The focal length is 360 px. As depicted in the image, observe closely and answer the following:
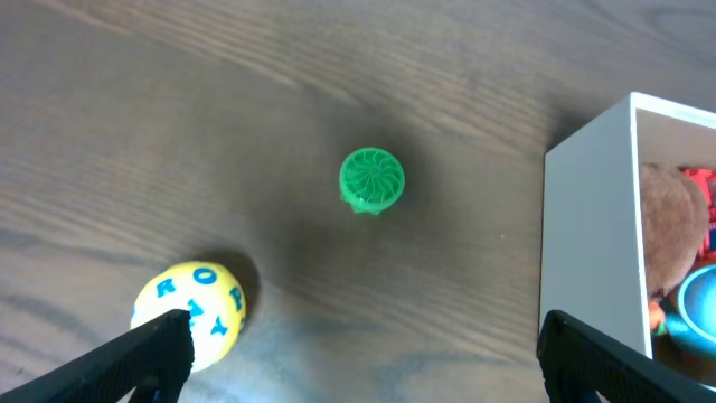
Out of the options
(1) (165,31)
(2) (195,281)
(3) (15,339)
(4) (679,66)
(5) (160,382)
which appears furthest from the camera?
(4) (679,66)

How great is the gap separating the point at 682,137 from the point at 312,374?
33.0cm

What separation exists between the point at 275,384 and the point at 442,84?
299mm

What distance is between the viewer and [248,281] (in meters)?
0.273

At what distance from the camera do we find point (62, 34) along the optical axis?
0.317 metres

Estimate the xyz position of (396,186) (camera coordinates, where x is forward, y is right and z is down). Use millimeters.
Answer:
(287, 28, -13)

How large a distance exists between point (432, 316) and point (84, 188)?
0.942 ft

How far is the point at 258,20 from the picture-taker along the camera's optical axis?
1.151 ft

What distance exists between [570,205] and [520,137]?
91 millimetres

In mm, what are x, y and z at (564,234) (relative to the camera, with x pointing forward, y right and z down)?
(287, 161, 26)

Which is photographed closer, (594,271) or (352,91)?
(594,271)

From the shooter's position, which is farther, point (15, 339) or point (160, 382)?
point (15, 339)

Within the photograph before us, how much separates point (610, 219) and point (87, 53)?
0.436 metres

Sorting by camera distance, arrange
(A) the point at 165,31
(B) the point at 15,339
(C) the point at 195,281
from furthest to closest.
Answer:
(A) the point at 165,31
(B) the point at 15,339
(C) the point at 195,281

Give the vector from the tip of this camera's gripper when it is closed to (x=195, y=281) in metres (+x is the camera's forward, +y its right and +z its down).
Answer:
(0.118, -0.097, 0.013)

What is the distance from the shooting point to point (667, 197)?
24.8 cm

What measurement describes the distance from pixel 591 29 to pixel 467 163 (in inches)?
9.68

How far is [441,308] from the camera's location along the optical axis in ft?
0.941

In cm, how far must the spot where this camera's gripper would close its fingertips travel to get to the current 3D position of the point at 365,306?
19.0

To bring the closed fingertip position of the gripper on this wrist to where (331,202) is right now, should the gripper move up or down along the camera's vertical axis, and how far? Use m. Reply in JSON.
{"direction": "up", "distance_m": 0.034}

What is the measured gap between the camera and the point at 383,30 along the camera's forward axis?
1.208 ft

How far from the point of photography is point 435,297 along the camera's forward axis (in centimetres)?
28.9

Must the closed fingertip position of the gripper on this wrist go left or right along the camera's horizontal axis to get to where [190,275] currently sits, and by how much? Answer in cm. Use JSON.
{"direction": "left", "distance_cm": 10.0}

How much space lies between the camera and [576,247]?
0.267m

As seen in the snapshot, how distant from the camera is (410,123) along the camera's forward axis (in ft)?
1.106

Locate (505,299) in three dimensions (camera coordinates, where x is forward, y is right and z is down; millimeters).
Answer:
(296, 118, 80)
